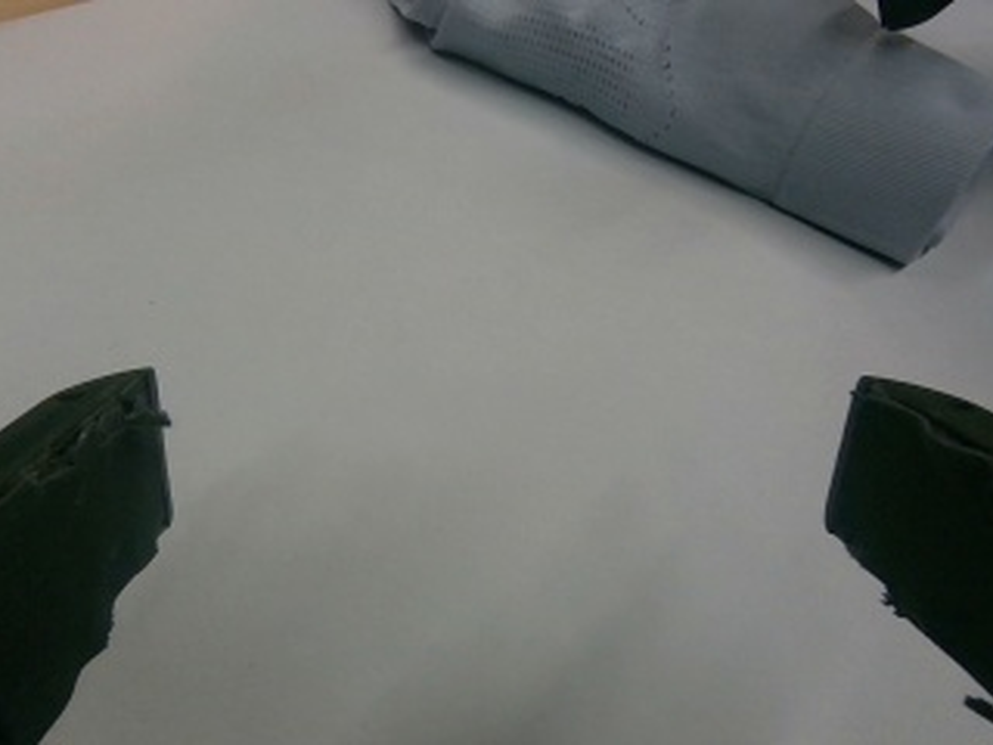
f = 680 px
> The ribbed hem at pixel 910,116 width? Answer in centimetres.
The span of the ribbed hem at pixel 910,116 from edge to edge is 5.8 cm.
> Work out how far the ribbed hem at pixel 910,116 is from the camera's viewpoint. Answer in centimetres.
The camera is separated from the ribbed hem at pixel 910,116 by 23.7 cm.
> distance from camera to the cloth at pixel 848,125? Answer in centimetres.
The camera is separated from the cloth at pixel 848,125 by 24.5 cm.
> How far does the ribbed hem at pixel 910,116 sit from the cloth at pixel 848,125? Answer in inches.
The 3D distance between the cloth at pixel 848,125 and the ribbed hem at pixel 910,116 comes to 0.7 in.
